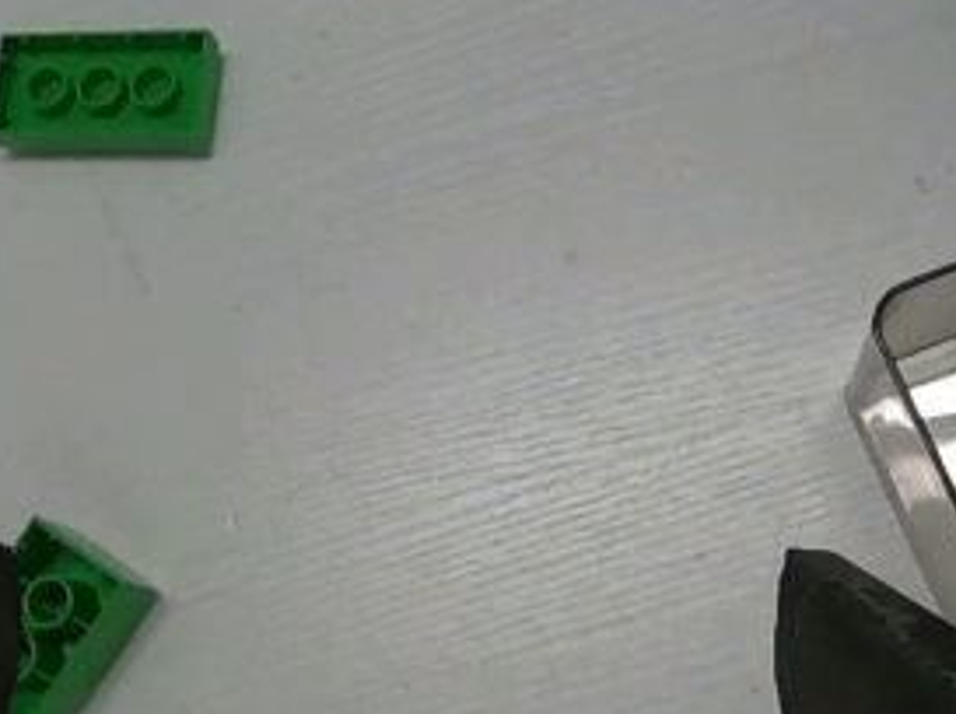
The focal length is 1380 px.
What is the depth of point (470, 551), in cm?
34.9
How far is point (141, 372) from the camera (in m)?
0.376
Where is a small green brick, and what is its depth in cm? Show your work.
Location: (71, 96)
Opposite edges: (103, 36), (103, 155)
Size in pixels = 155 - 36 = 119 px
True size ≈ 3.5 cm
Distance from the camera = focal length · true size / size in pixels = 1380 · 3.5 / 119 = 40.6 cm
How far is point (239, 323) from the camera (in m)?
0.374
